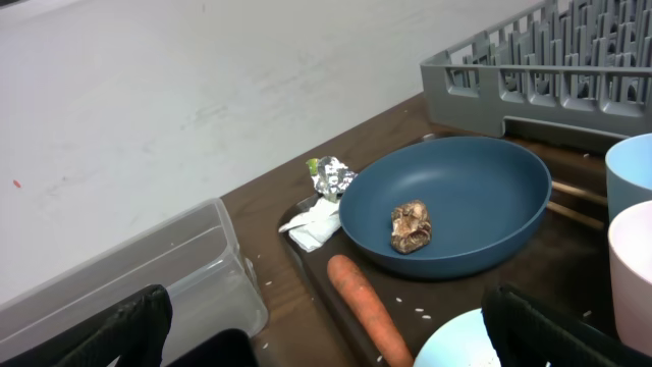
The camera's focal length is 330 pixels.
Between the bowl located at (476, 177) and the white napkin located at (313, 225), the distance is 19.9 centimeters.
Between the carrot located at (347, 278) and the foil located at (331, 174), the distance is 19.7 centimeters.
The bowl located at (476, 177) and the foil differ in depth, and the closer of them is the bowl.
